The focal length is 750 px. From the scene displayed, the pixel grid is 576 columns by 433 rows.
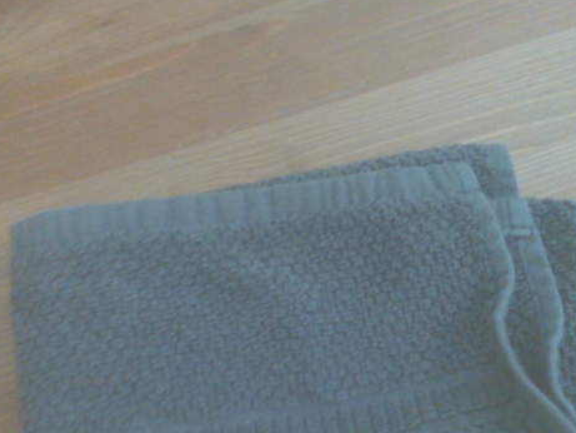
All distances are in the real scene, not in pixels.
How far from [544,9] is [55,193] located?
0.23 meters

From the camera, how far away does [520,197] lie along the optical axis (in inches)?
12.06

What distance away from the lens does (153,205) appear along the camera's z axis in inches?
11.56

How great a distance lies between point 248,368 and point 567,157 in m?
0.16

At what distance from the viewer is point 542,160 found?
0.32m

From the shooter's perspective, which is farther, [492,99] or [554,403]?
[492,99]

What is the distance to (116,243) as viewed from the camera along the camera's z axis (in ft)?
0.94

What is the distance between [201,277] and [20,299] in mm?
68

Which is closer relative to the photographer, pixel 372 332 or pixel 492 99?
pixel 372 332

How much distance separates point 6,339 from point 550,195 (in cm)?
22.6

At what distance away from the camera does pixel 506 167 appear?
30.9 cm

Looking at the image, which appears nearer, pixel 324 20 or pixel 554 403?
pixel 554 403

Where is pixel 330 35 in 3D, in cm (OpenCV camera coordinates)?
(1.9, -7.9, 33.1)

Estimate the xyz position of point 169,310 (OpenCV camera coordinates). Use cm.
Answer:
(-4.4, 3.5, 28.2)

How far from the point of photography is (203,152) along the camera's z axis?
316 millimetres

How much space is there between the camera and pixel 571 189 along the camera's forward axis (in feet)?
1.05

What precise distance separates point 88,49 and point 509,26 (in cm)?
18.4

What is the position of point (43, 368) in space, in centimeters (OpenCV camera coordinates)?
(-8.9, 5.5, 27.6)

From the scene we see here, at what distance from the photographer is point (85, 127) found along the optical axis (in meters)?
0.32

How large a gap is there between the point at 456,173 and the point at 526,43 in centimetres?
7.7

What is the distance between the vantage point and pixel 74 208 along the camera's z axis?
0.958 ft
